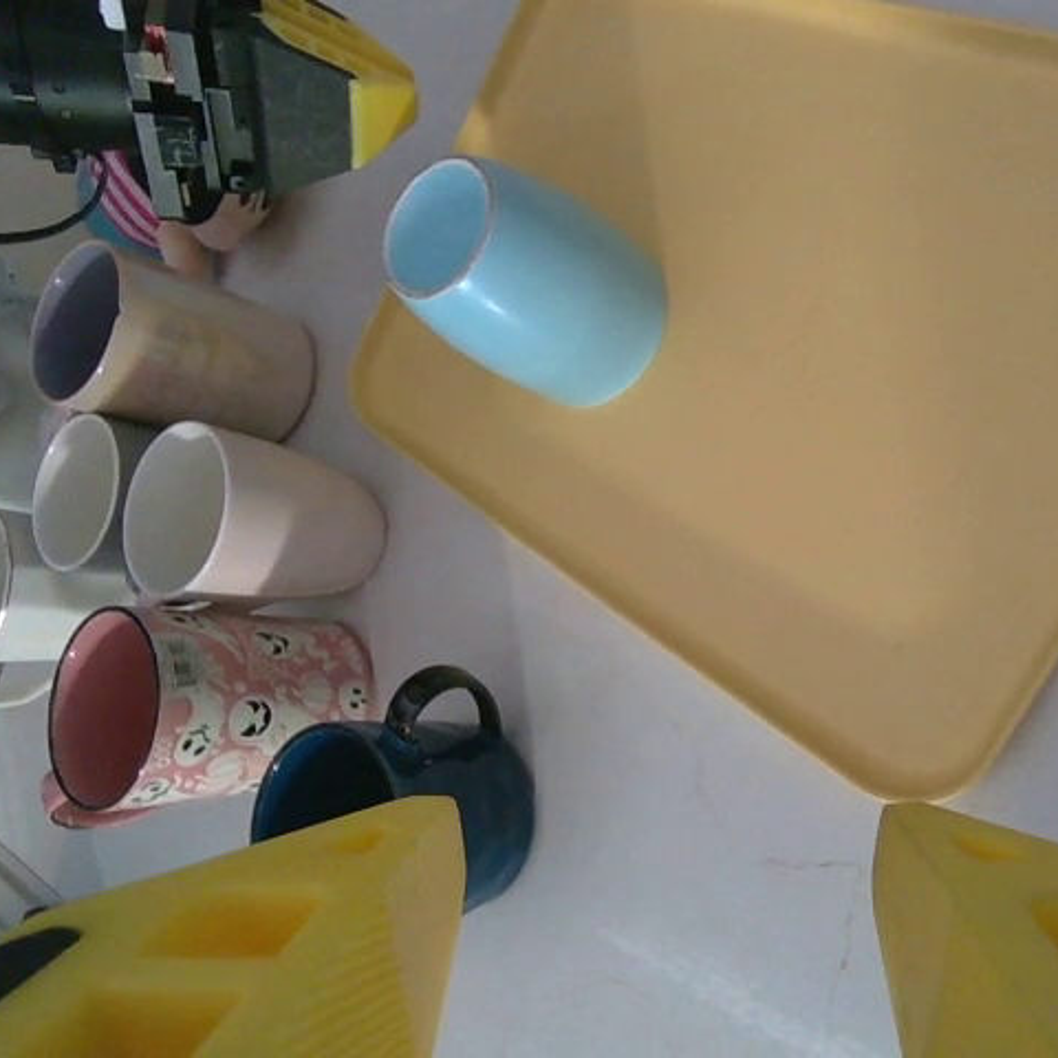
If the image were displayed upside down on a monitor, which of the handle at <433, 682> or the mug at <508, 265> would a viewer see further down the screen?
the mug
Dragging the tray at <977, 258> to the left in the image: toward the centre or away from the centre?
toward the centre
